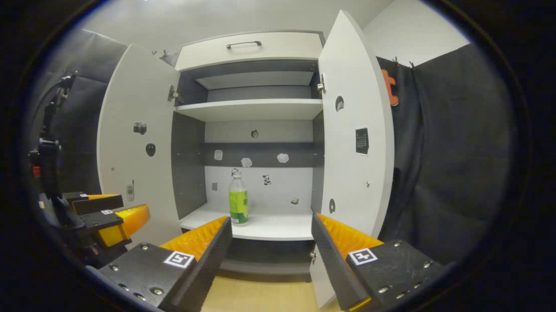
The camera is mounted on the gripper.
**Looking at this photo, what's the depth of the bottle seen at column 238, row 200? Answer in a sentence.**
Relative to the camera, the bottle seen at column 238, row 200 sits at a depth of 51.6 cm.

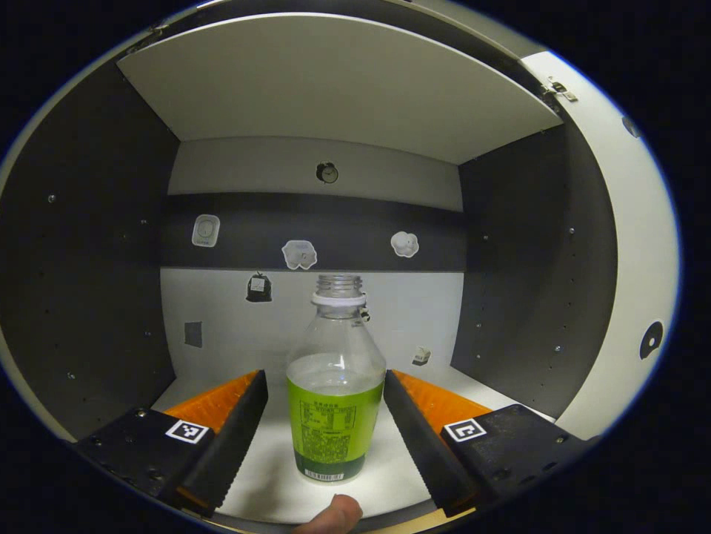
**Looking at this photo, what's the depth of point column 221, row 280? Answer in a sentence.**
Relative to the camera, point column 221, row 280 sits at a depth of 27.2 cm.

